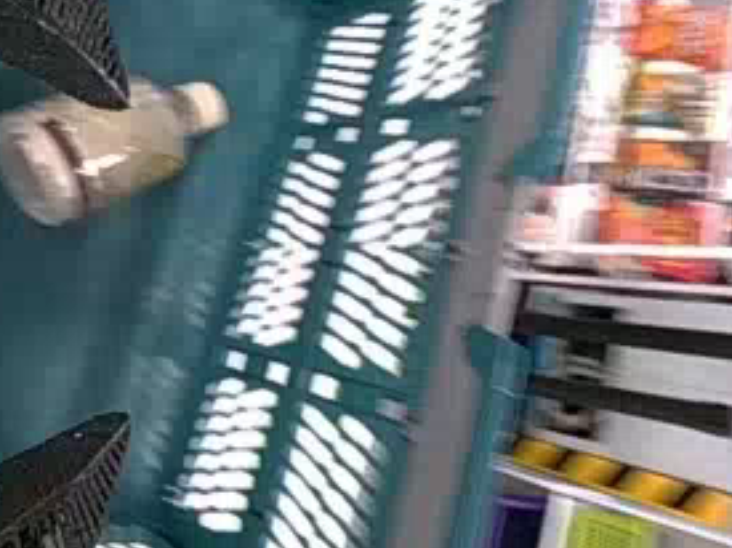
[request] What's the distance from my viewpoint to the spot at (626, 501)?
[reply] 1.59 meters
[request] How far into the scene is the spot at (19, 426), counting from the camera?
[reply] 0.35 meters
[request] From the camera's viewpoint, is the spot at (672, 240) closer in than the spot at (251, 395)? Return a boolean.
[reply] false
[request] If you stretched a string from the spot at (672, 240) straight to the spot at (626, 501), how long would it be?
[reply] 0.78 meters
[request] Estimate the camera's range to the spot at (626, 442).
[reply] 1.90 meters
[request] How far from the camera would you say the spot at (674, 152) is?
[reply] 1.27 meters
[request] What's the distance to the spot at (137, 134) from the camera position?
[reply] 0.32 meters
